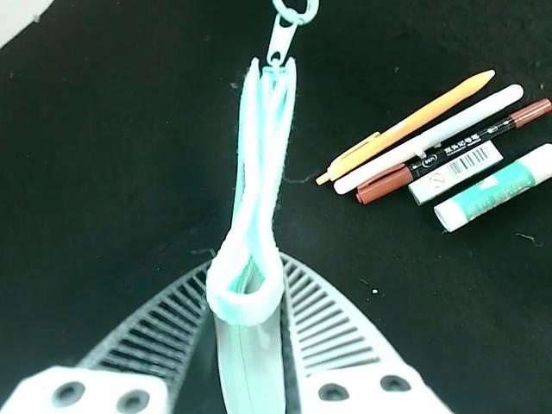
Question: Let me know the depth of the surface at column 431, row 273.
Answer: 286 mm.

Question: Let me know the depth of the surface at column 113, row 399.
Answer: 71 mm.

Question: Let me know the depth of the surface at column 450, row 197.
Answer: 282 mm.

